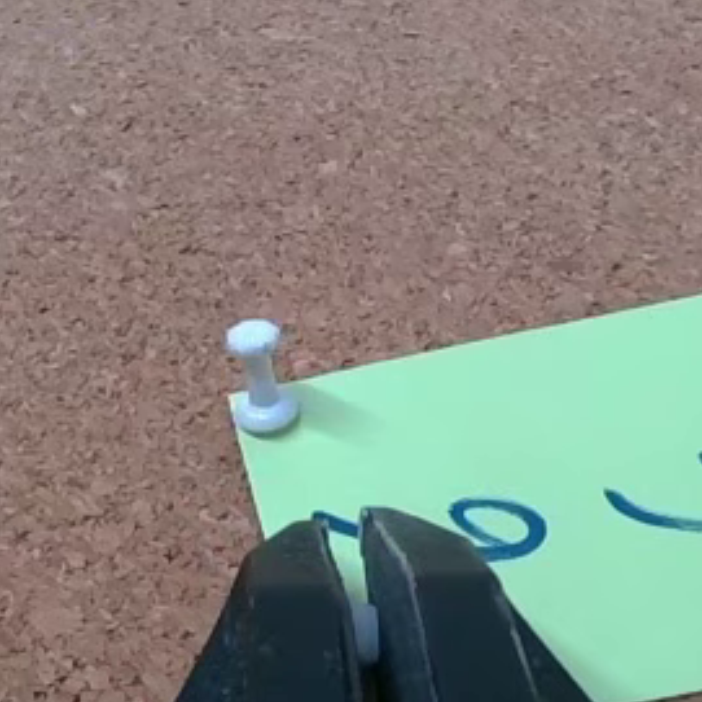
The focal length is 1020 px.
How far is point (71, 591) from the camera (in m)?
0.116
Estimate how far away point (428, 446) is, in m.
0.122
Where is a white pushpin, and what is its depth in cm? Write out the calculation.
Pixel: (265, 410)
Edges: (256, 319), (267, 432)
Size in pixels = sqrt((267 - 256)**2 + (432 - 319)**2) = 114 px
Real size ~ 1.4 cm
Distance = focal length * real size / size in pixels = 1020 * 1.4 / 114 = 12.5 cm
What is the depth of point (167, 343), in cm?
14.1
